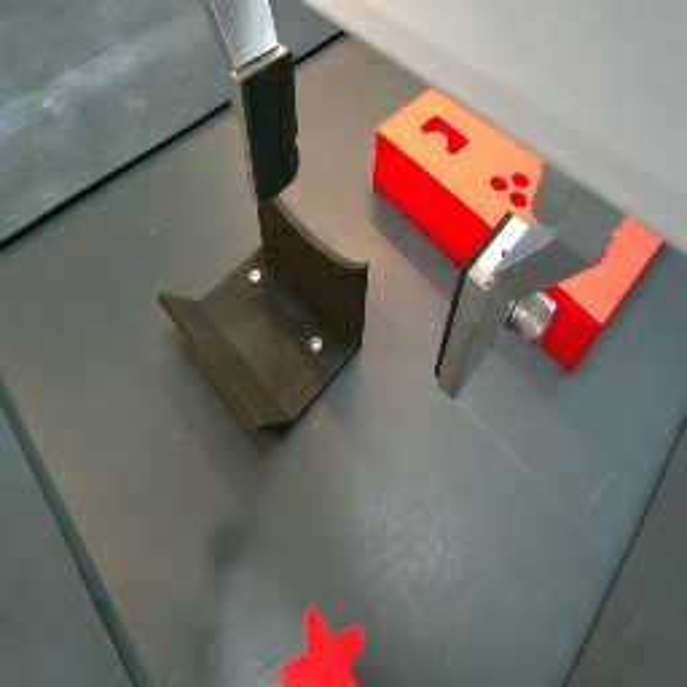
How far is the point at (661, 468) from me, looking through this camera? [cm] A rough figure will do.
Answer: About 30 cm
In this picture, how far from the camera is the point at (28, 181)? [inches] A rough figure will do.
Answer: About 16 in
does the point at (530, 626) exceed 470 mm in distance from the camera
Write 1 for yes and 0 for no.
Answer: 0
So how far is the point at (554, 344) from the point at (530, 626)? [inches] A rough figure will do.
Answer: About 6 in
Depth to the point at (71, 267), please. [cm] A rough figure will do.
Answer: About 38 cm
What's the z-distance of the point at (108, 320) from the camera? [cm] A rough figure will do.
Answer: About 36 cm
